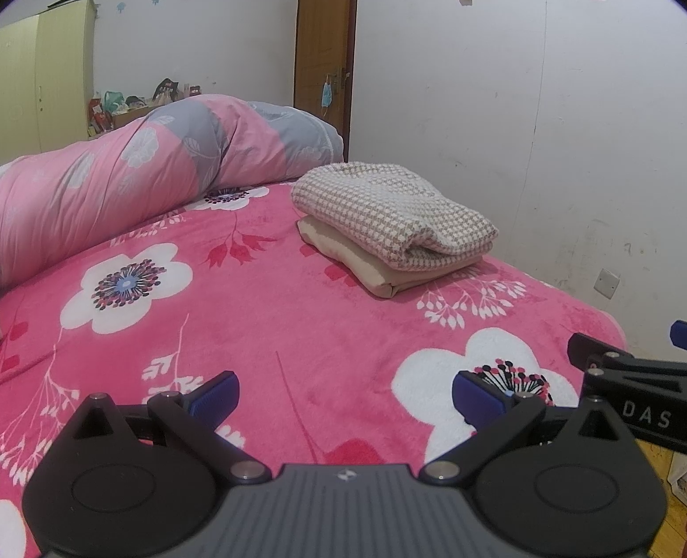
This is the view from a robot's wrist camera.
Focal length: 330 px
camera depth of the spot at pixel column 522, row 269 - 1.267 m.
camera distance the spot at pixel column 400, row 128 minus the spot at pixel column 193, row 209 - 0.924 m.
greater camera distance (the spot at pixel column 76, row 163, the spot at pixel column 311, row 25) - The spot at pixel column 311, row 25.
point-to-point distance the spot at pixel column 193, row 209–the spot at pixel column 522, row 269 - 1.264 m.
measured distance the spot at pixel column 225, row 326 to the spot at pixel column 577, row 309 - 0.547 m.
the spot at pixel column 577, row 309 observed depth - 0.445 m.
measured depth of the spot at pixel column 225, row 326 - 0.409 m.
